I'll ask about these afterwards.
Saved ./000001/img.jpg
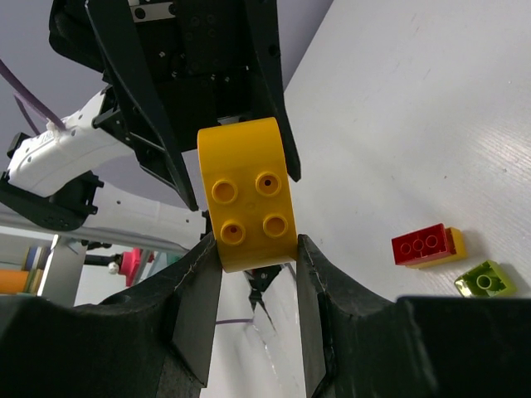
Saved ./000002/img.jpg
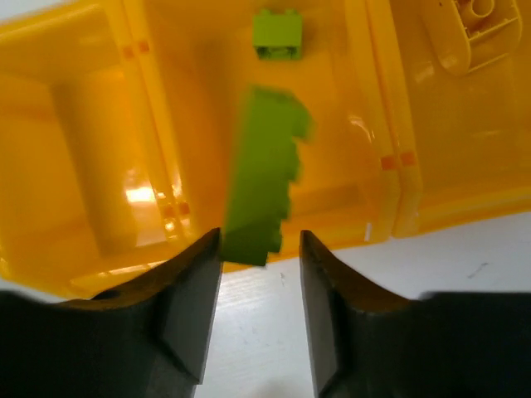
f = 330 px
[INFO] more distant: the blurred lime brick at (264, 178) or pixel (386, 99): Pixel (386, 99)
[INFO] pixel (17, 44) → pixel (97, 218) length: 13.3 cm
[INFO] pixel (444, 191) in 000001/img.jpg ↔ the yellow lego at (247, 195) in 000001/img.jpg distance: 33.6 cm
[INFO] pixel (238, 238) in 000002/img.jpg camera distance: 14.0 cm
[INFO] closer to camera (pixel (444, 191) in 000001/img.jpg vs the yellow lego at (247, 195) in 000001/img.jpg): The yellow lego at (247, 195) in 000001/img.jpg
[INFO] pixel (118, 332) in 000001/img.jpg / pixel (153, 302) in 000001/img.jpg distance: 1.9 cm
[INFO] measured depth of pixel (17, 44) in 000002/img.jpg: 17.7 cm
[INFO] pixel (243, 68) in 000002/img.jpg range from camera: 23.7 cm
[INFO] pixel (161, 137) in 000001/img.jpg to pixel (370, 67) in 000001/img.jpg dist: 48.3 cm
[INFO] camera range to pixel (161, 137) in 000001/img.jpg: 17.2 cm
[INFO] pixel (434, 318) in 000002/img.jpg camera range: 3.6 cm
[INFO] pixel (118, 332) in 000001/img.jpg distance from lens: 4.9 cm
